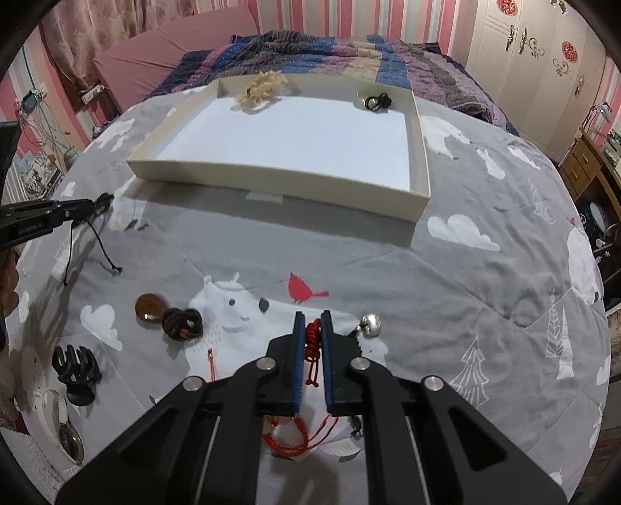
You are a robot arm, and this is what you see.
What is the depth value of the point seen at (371, 324)?
Answer:
around 15.3 centimeters
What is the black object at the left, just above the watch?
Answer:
It is a black claw-style hair clip.
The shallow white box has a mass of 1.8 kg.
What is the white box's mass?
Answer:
The white box has a mass of 1.8 kg.
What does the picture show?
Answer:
A robot gripper works over a bed with a gray patterned sheet, where small accessories lie around a shallow white box.
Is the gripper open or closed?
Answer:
Nearly closed
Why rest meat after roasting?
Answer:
Resting lets the juices settle so less is lost when the meat is cut.
